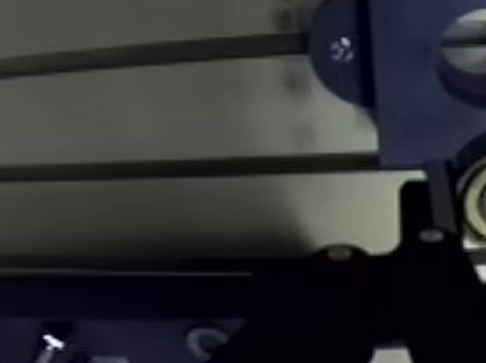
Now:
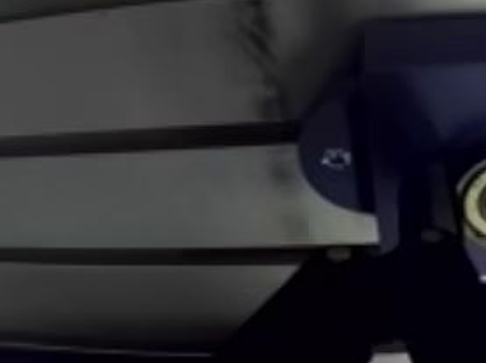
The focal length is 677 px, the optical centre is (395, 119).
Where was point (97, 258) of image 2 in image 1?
[120, 174]
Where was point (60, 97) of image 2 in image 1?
[100, 14]
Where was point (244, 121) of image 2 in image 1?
[262, 33]
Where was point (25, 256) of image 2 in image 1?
[52, 175]
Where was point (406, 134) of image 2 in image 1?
[404, 28]
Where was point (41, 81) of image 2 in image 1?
out of view
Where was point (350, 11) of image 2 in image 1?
out of view
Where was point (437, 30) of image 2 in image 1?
out of view
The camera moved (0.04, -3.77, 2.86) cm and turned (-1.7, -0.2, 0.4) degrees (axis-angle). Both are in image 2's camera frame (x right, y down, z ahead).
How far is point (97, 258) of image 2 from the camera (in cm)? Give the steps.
In image 1: (120, 174)
Lens distortion: too large to triangulate
Estimated depth ≈ 23.7 cm
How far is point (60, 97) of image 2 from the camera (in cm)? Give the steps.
In image 1: (100, 14)
Lens distortion: too large to triangulate
Estimated depth ≈ 19.9 cm
